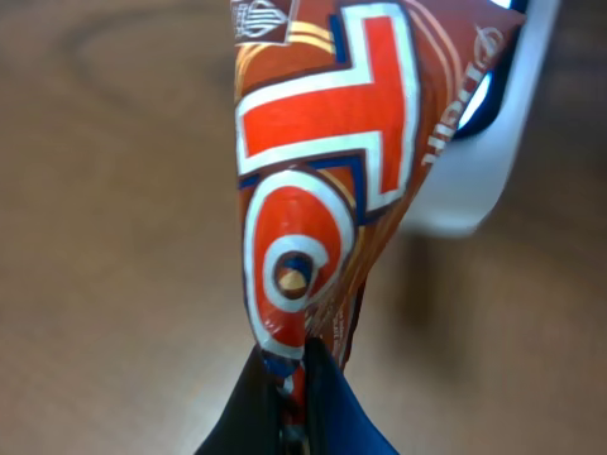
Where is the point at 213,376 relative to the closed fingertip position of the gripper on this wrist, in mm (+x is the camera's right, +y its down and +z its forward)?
(-42, 44, 119)

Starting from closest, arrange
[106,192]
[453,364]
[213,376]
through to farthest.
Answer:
[453,364]
[213,376]
[106,192]

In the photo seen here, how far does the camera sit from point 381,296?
0.652ft

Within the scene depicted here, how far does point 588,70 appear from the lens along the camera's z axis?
0.187 m

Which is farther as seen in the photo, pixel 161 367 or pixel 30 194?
pixel 30 194

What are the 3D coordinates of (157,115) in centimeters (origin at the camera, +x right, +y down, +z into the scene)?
(-8.4, -6.5, 23.1)

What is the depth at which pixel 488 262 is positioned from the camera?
190mm

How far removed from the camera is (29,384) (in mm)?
236

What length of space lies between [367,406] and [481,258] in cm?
8.7

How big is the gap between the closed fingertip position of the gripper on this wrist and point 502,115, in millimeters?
100

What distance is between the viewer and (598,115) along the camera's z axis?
0.607 ft

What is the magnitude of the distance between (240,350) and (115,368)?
0.251 ft

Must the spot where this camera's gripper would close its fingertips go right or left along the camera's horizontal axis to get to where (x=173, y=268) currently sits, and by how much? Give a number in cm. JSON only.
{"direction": "left", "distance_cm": 6.6}

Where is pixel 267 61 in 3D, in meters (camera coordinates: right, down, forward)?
(-0.007, -0.032, 0.079)

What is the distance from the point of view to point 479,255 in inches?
7.53

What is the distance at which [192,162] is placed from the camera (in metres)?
0.224

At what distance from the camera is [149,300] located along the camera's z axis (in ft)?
0.735

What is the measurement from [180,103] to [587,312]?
0.736 ft

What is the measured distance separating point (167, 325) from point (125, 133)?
0.114 metres

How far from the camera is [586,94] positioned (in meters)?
0.186

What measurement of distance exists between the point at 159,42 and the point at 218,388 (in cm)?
19.8

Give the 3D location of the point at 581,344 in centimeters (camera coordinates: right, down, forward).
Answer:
(11.8, 5.0, 18.1)

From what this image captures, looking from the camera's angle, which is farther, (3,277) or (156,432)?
(3,277)

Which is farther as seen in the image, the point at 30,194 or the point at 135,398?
the point at 30,194

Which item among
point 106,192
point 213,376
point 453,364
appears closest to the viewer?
point 453,364

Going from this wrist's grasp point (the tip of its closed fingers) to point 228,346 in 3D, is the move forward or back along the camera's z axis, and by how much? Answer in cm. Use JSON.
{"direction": "forward", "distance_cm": 11.8}

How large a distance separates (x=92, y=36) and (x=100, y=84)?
32 mm
